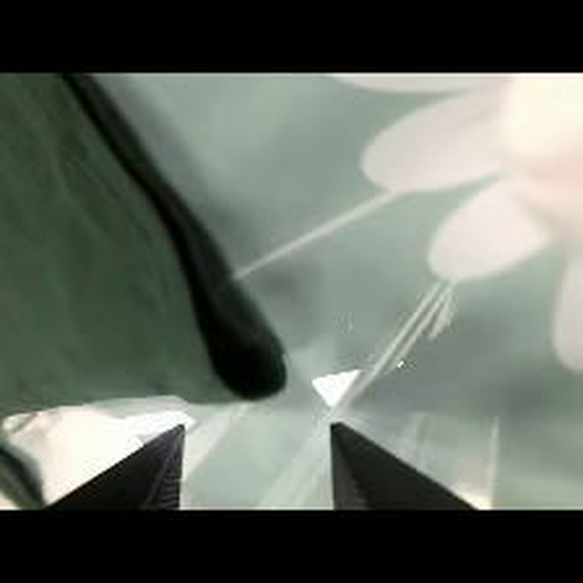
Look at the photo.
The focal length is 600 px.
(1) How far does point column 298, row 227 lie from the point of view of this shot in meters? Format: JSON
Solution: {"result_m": 0.158}
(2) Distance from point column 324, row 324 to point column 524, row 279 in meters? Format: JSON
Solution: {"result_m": 0.062}
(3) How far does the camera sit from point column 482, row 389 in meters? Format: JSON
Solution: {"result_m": 0.156}
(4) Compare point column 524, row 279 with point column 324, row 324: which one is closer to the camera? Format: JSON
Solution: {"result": "point column 524, row 279"}
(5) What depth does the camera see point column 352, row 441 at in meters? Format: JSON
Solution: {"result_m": 0.177}
